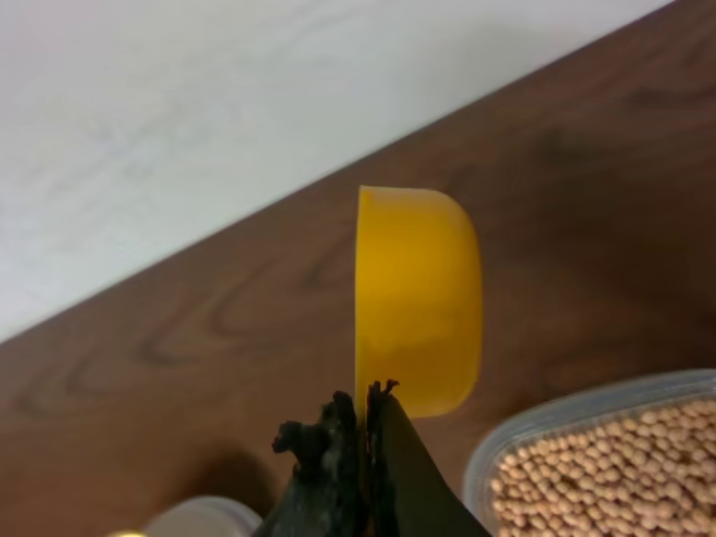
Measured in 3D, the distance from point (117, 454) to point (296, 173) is 32.1 centimeters.
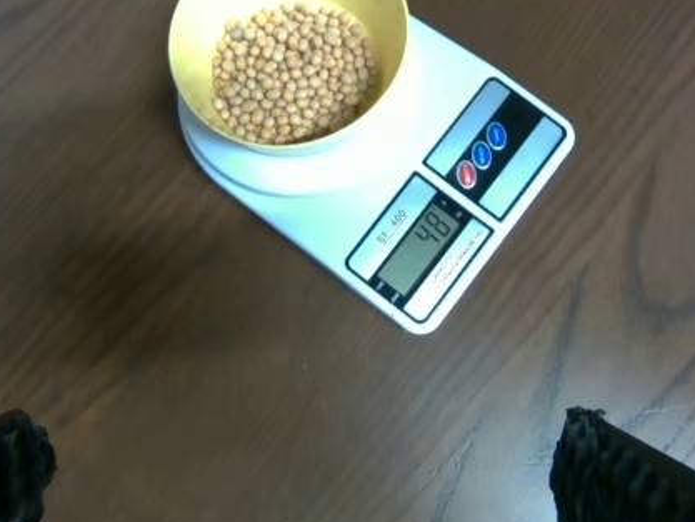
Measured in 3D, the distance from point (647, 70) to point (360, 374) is 25.2 centimeters.
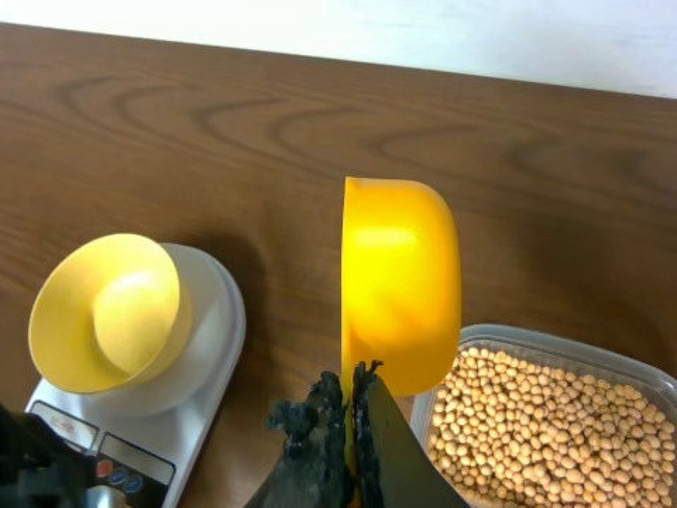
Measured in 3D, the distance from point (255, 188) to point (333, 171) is 7.8 centimeters.
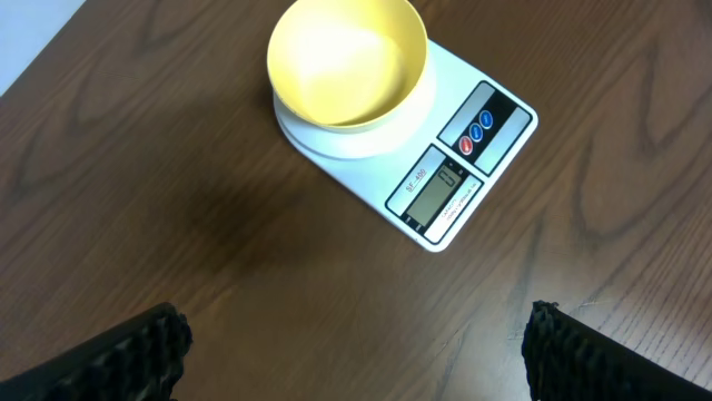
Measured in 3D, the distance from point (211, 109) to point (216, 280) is 16.7 centimeters.
